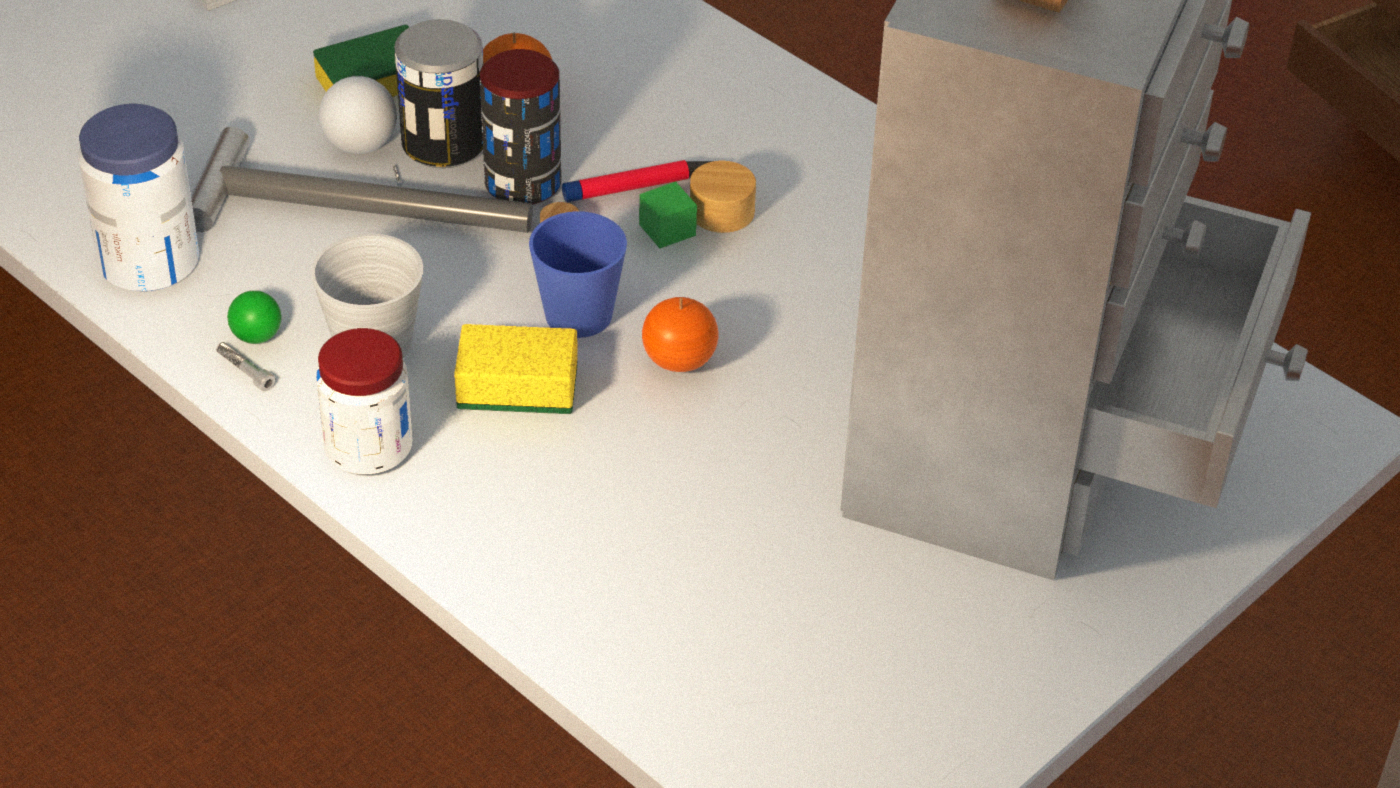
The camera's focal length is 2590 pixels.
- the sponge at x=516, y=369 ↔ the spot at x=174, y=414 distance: 1.1 m
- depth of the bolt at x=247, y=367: 2.0 m
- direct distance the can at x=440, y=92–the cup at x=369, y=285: 0.2 m
